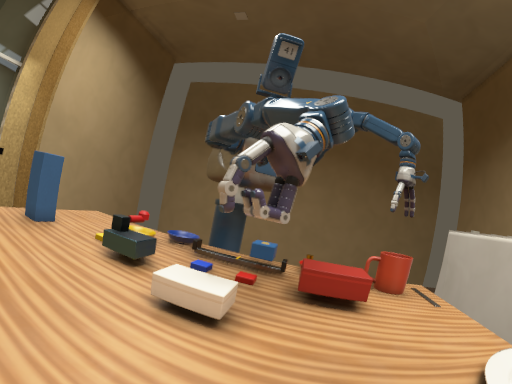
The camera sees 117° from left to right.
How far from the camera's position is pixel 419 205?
3544mm

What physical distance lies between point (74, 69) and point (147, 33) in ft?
4.525

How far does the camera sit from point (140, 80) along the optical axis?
304.3 centimetres

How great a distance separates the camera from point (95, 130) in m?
2.494

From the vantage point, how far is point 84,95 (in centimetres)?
219.0

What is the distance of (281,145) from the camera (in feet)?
1.040

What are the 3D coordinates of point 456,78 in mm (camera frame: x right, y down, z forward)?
(2688, -1521, 2342)

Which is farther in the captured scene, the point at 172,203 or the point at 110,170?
the point at 172,203

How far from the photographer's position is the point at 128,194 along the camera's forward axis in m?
3.343

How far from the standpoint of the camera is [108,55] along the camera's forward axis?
233.6 centimetres

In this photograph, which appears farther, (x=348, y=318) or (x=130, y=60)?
(x=130, y=60)

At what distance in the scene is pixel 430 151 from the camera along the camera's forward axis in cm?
355.8

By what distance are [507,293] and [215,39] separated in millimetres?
3861

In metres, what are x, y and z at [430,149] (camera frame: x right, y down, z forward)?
(3.026, -0.737, 3.560)

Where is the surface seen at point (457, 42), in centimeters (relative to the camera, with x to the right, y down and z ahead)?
(220.8, -163.8, 175.0)

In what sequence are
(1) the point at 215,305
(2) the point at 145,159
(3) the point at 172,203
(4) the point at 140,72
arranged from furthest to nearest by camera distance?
(3) the point at 172,203 > (2) the point at 145,159 > (4) the point at 140,72 > (1) the point at 215,305

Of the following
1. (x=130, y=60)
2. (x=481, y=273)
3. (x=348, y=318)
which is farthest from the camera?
(x=130, y=60)

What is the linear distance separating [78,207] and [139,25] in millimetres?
2524

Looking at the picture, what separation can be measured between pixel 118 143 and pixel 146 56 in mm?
1334

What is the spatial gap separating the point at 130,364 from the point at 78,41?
301.6 cm

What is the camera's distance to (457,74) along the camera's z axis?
2257 millimetres

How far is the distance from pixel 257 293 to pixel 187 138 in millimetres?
4376
